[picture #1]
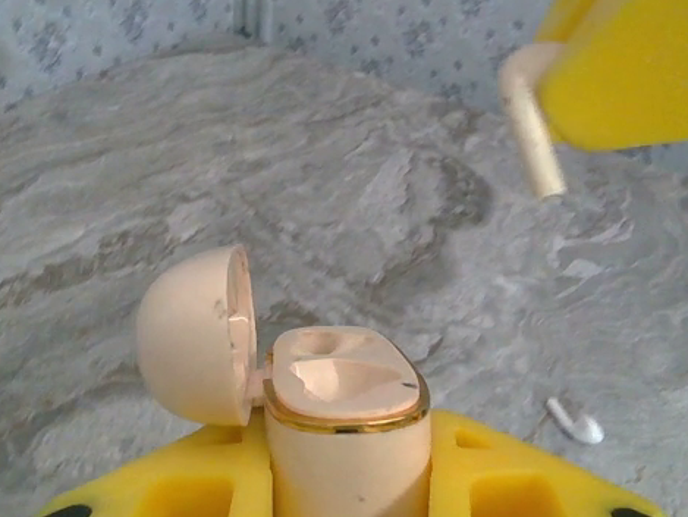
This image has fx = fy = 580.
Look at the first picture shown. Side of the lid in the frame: left.
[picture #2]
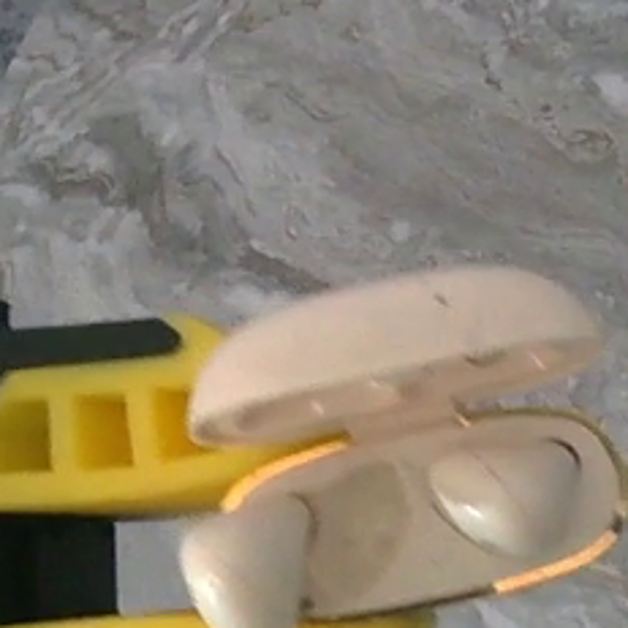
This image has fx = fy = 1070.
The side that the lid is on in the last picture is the right.
